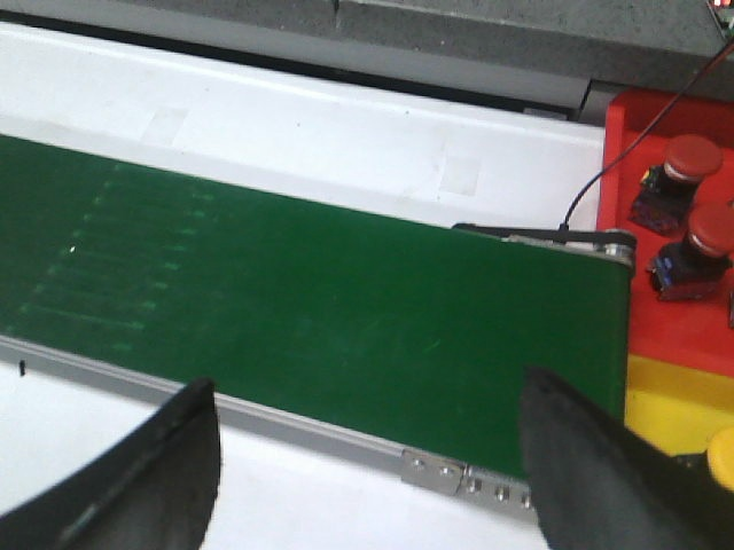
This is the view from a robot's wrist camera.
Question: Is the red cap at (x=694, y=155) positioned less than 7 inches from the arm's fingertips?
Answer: nope

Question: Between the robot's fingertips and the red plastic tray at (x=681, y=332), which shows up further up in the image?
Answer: the red plastic tray at (x=681, y=332)

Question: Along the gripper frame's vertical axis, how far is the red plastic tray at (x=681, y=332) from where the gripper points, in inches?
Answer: 4.5 down

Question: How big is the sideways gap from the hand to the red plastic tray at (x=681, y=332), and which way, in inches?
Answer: 8.6 right

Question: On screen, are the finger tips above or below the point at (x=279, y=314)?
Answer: below

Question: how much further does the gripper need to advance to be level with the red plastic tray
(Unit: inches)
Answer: 10.2

